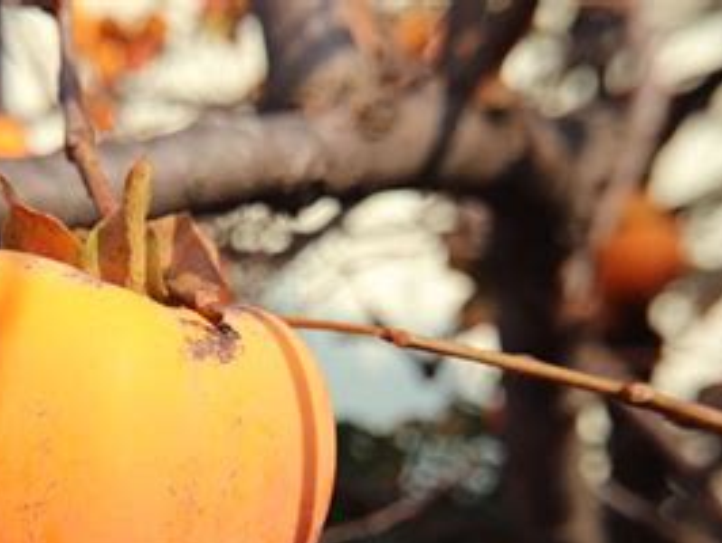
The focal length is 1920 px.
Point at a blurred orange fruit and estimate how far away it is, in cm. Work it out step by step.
Location: (641, 253)
Opposite edges: (620, 302), (658, 207)
Apparent span = sqrt((658 - 620)**2 + (302 - 207)**2) = 102 px
Actual span ~ 6.5 cm
Depth = focal length * actual span / apparent span = 1920 * 6.5 / 102 = 122.4 cm
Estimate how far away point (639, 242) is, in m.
1.222
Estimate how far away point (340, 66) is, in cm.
95.5
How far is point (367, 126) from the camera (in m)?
0.926
